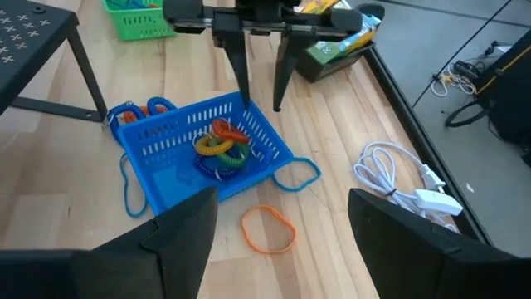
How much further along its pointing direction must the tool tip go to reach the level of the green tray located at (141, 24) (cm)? About 34.8 centimetres
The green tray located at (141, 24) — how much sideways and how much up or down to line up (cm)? 19.5 centimetres left, 9.2 centimetres up
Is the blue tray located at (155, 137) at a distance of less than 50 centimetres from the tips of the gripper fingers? Yes
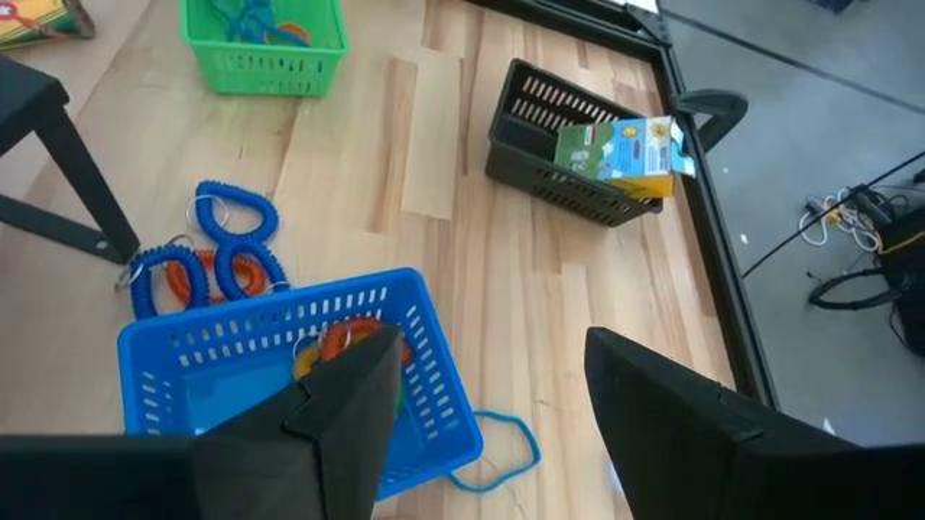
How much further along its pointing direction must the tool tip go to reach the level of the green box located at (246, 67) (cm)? About 27.9 centimetres
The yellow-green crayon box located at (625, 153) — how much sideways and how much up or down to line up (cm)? 12.6 centimetres right, 0.4 centimetres up
